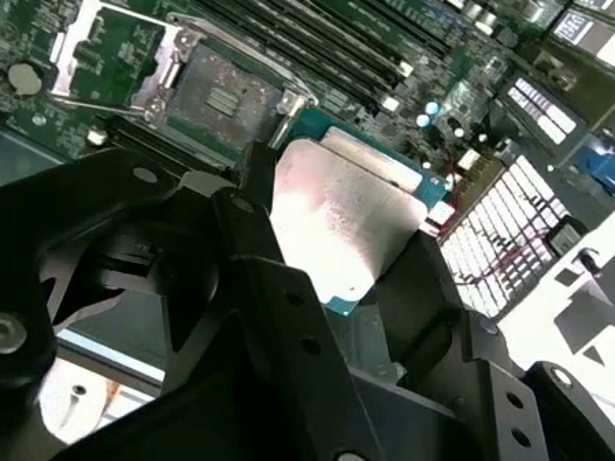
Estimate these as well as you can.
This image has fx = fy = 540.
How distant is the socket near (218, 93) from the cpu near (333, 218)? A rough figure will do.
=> About 215 mm.
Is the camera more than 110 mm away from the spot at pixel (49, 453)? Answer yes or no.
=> No.
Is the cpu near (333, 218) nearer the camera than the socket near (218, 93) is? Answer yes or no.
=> Yes.
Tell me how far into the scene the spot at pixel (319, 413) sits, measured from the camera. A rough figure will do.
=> About 69 mm.
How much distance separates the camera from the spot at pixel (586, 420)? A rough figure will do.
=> About 100 mm.
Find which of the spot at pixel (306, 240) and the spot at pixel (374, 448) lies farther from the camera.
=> The spot at pixel (306, 240).
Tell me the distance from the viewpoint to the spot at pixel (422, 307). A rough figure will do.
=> About 137 mm.
